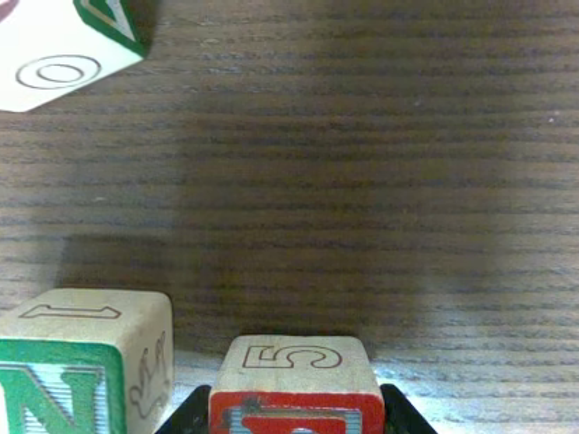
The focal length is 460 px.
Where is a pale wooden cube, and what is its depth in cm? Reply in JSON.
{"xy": [67, 363], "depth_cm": 7.8}
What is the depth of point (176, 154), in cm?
10.0
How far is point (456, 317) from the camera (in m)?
0.105
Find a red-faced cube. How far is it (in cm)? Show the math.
Position in the image: (294, 399)
Opposite edges: (210, 420), (383, 420)
Size in pixels = 383 - 210 = 173 px
Physical size ≈ 2.9 cm
Distance from the camera = focal length · physical size / size in pixels = 460 · 2.9 / 173 = 7.7 cm
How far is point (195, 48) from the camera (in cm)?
9.5
